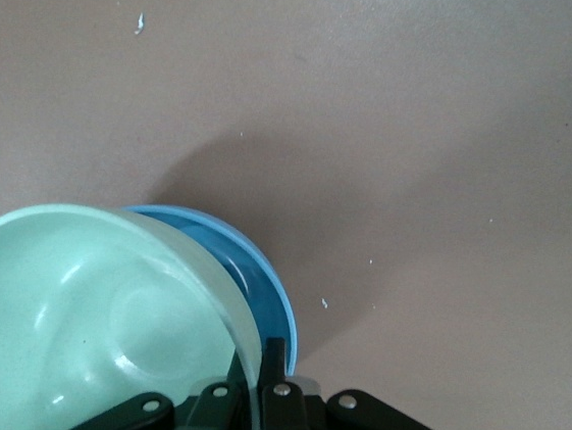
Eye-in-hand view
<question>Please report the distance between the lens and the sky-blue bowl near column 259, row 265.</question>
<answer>21.3 cm</answer>
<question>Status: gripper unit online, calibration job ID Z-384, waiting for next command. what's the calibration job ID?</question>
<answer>The calibration job ID is Z-384.</answer>
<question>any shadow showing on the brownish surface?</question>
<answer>Yes, there is.</answer>
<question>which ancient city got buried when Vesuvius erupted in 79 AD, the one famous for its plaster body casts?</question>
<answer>That was Pompeii.</answer>
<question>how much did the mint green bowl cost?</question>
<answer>Can't tell that from the photo.</answer>
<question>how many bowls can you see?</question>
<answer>There are two bowls.</answer>
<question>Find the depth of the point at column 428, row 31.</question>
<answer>19.9 cm</answer>
